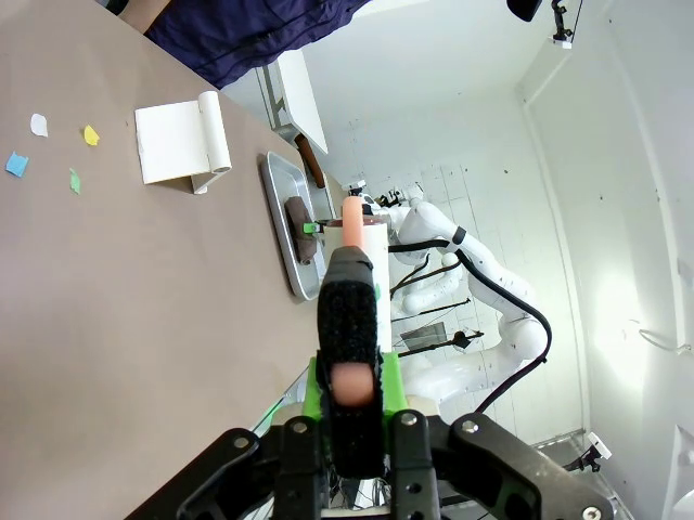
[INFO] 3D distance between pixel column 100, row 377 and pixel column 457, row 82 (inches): 157
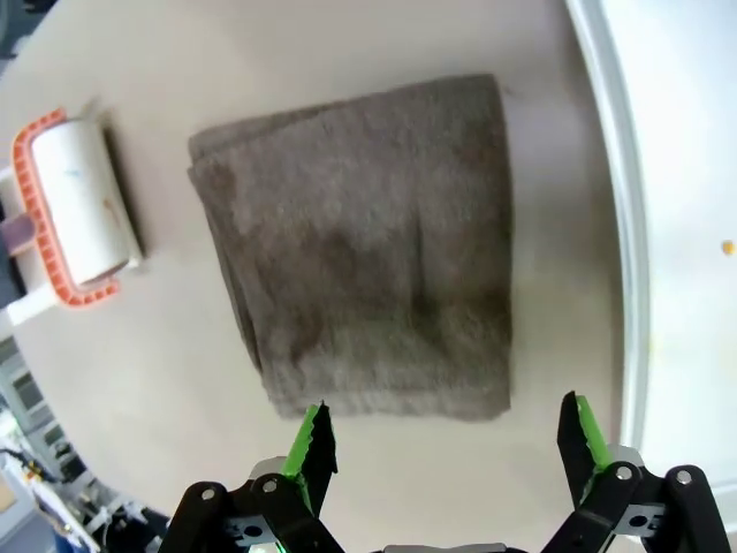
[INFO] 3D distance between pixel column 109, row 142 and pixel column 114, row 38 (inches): 3
